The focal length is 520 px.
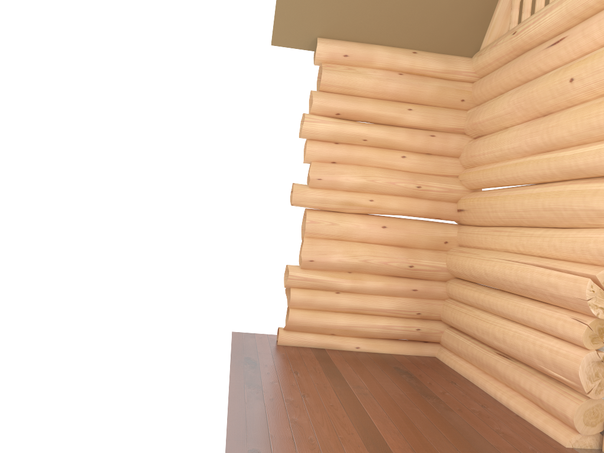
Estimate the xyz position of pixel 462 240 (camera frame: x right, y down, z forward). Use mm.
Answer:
(2298, 199, 7506)

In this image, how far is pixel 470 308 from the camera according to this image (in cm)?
696

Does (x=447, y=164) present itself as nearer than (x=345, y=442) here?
No

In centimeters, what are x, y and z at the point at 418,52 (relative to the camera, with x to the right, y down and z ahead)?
(167, -249, 750)

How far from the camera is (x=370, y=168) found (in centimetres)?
749

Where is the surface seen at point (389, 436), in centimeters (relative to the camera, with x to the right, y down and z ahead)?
(75, 180, 448)

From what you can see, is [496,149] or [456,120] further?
[456,120]

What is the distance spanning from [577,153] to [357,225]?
3.18 m

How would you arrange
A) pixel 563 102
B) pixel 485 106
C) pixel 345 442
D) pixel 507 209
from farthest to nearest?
pixel 485 106, pixel 507 209, pixel 563 102, pixel 345 442

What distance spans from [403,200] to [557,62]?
107 inches

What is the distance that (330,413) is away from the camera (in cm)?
491

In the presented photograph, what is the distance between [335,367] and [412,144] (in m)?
3.27

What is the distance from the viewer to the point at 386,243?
25.0 ft

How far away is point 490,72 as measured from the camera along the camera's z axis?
7288mm

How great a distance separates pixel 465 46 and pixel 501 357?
4.36 m

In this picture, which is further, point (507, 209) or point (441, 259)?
point (441, 259)

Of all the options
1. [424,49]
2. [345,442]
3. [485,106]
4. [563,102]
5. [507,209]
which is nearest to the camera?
[345,442]

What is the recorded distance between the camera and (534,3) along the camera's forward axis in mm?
7162

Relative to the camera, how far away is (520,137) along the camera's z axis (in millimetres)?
5986

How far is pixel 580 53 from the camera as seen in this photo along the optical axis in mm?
5262

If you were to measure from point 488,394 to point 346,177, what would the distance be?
332cm

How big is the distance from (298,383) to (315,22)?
189 inches

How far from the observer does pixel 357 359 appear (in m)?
7.03
